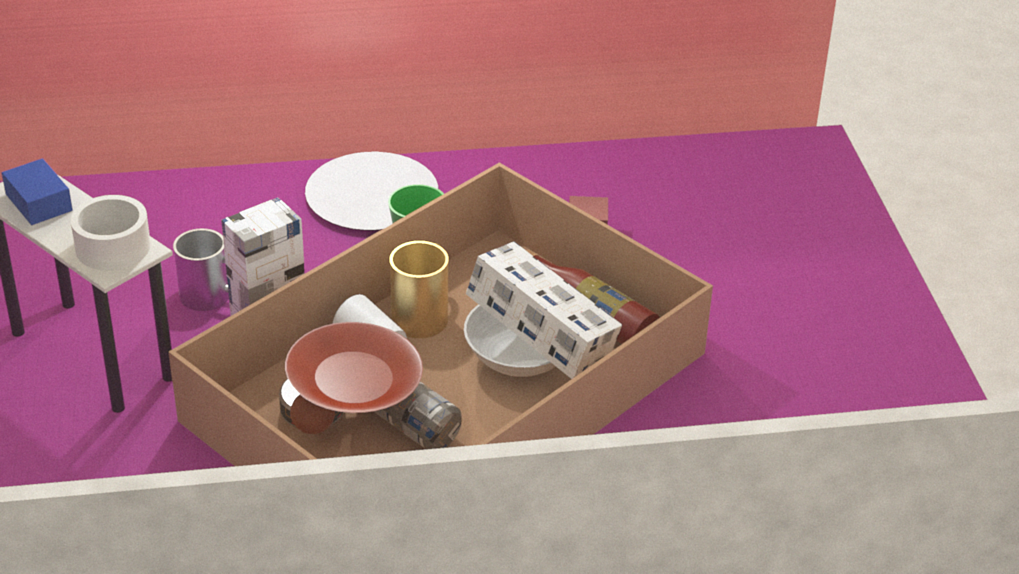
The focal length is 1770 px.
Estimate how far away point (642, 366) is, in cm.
233.3
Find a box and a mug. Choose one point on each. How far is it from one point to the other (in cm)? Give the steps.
Box: at (261, 252), depth ≈ 236.5 cm
Mug: at (419, 288), depth ≈ 240.2 cm
Offset in the image plane ≈ 21.4 cm
Depth offset = 240.2 - 236.5 = 3.7 cm
Straight-line distance = √(offset in the image plane² + depth offset²) = √(21.4² + 3.7²) = 21.7 cm
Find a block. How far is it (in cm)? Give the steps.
Position in the image: (37, 191)
Edges: (10, 200), (63, 182)
Apparent size = √((63 - 10)² + (200 - 182)²) = 56 px
Physical size ≈ 7.2 cm
Depth = focal length × physical size / apparent size = 1770 × 7.2 / 56 = 227.6 cm
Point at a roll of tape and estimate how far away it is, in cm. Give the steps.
Position in the image: (112, 245)
Edges: (74, 238), (148, 226)
Apparent size = √((148 - 74)² + (238 - 226)²) = 75 px
Physical size ≈ 9.1 cm
Depth = focal length × physical size / apparent size = 1770 × 9.1 / 75 = 214.8 cm
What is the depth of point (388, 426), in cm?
231.9
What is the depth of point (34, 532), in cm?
175.5
